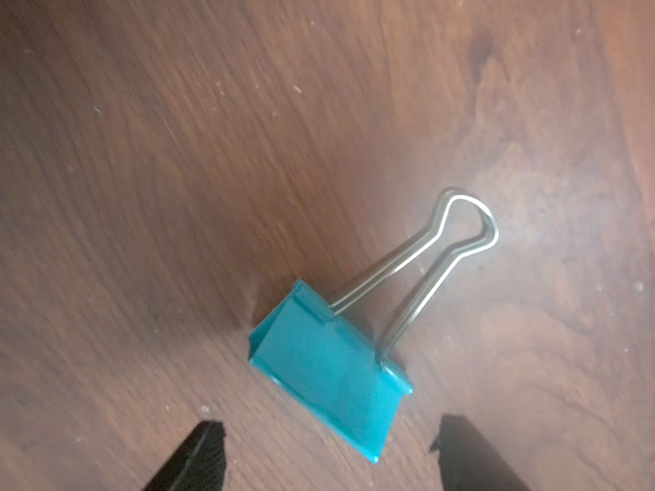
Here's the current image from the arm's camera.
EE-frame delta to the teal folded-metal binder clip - Left: 0.009 m, then up: 0.003 m, then forward: 0.022 m
